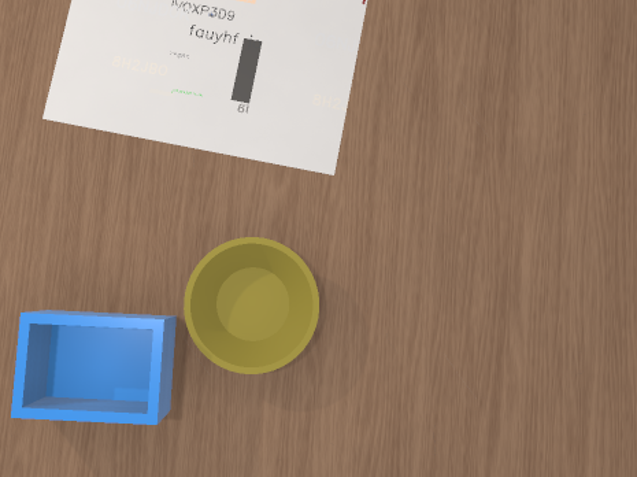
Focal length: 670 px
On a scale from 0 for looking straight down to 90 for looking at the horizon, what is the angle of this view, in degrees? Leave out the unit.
5
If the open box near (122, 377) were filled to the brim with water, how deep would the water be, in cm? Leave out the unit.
4
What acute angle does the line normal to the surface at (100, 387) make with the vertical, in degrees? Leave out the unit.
0
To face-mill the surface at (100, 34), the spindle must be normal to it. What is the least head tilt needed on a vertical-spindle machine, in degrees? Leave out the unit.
0
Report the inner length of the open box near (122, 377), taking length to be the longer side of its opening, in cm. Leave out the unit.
8
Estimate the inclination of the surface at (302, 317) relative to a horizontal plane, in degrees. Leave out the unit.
51
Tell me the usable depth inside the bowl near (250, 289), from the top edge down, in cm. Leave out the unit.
2
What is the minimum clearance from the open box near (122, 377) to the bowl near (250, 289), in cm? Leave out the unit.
1
